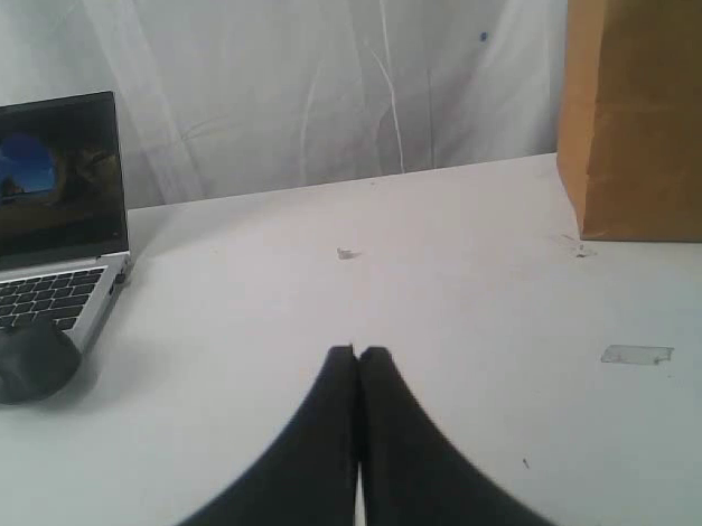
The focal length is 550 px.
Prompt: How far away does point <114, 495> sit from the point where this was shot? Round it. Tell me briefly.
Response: The range from the camera to point <114, 495> is 15 inches.

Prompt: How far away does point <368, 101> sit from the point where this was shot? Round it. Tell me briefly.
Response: The range from the camera to point <368, 101> is 31 inches.

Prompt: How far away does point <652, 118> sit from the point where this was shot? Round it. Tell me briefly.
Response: The range from the camera to point <652, 118> is 18 inches.

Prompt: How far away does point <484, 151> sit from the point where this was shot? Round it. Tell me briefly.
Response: The range from the camera to point <484, 151> is 33 inches.

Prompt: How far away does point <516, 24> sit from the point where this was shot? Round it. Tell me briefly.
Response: The range from the camera to point <516, 24> is 29 inches.

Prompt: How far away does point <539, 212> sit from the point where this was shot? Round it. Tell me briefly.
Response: The range from the camera to point <539, 212> is 24 inches.

